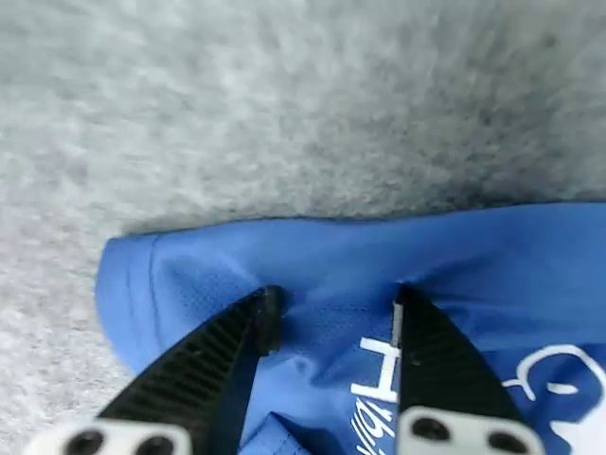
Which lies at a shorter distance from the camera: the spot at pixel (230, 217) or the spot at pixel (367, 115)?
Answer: The spot at pixel (367, 115)
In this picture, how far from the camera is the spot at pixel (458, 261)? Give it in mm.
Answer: 106 mm
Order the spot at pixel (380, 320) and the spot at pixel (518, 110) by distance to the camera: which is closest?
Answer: The spot at pixel (518, 110)
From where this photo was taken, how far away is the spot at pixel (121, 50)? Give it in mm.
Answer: 84 mm
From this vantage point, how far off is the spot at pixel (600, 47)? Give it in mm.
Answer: 76 mm
